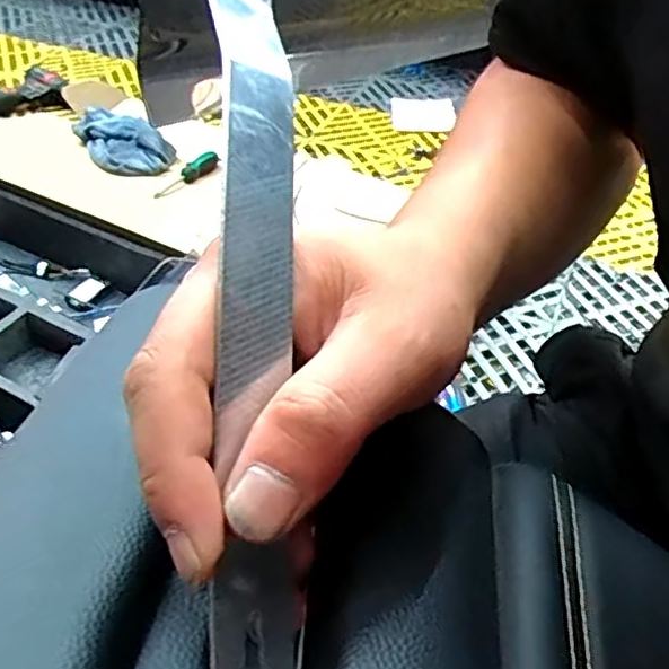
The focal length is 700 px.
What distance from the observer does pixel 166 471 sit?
0.521 ft

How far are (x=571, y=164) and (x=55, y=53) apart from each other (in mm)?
1926

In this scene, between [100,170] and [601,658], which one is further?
[100,170]

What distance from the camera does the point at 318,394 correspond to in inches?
6.53

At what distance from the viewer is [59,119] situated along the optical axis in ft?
5.242

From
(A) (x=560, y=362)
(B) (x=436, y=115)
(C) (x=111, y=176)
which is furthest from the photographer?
(B) (x=436, y=115)

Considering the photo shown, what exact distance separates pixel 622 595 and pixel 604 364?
18.0cm

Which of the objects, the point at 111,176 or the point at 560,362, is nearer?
the point at 560,362

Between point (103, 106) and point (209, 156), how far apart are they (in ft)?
1.105

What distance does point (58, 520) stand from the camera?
19.9 cm

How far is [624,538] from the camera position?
0.244 metres

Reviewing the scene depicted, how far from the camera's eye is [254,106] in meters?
0.193

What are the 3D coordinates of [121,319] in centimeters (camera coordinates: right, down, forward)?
(-9.9, -0.7, 33.3)

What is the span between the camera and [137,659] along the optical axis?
179 millimetres

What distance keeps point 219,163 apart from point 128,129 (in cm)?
20.1

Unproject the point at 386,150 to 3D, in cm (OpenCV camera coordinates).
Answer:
(11.3, -39.7, 149.9)

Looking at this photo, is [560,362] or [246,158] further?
[560,362]

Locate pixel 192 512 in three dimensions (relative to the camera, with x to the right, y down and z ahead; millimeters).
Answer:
(-31, 39, 157)

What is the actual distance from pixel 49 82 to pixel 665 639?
178.5cm

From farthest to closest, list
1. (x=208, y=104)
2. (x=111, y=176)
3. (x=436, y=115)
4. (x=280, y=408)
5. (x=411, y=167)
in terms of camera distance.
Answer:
1. (x=436, y=115)
2. (x=411, y=167)
3. (x=111, y=176)
4. (x=208, y=104)
5. (x=280, y=408)

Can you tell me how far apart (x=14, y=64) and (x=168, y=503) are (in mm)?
2051

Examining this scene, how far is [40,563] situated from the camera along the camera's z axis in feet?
0.609

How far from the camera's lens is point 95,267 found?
43.10 inches
